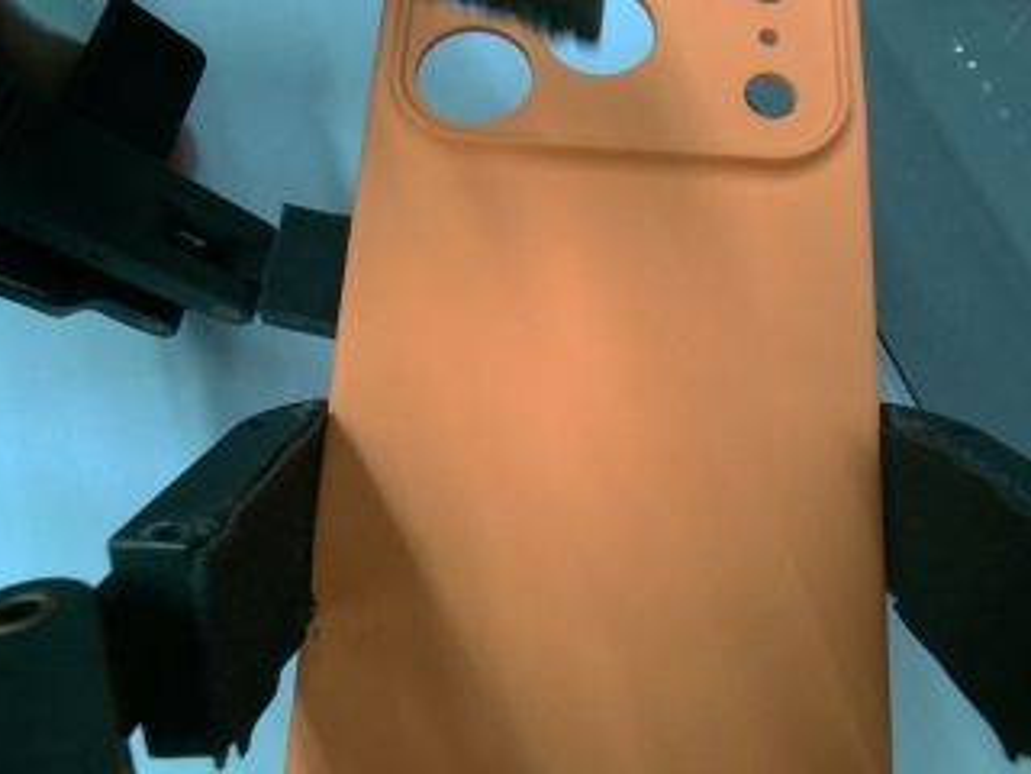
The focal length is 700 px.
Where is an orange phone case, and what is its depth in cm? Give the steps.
Pixel: (600, 549)
Opposite edges: (333, 387), (874, 387)
Span in pixels = 874 - 333 = 541 px
Physical span ~ 6.4 cm
Distance from the camera = focal length * physical span / span in pixels = 700 * 6.4 / 541 = 8.3 cm
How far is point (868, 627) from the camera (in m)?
0.08
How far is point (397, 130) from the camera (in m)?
0.09
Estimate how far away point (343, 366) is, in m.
0.08
